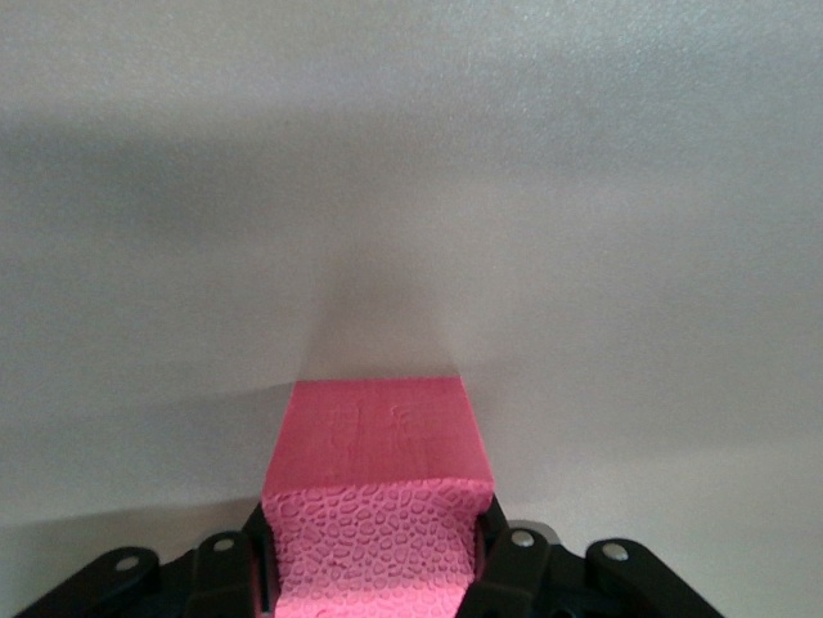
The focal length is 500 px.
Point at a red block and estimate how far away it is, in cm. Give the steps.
Location: (378, 488)
Endpoints: (262, 502), (491, 495)
Size in pixels = √((491 − 262)² + (502 − 495)²) = 229 px
Real size ≈ 5.7 cm
Depth = focal length × real size ÷ size in pixels = 500 × 5.7 ÷ 229 = 12.4 cm
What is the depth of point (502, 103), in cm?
14.2
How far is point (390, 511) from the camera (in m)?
0.123
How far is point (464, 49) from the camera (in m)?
0.136
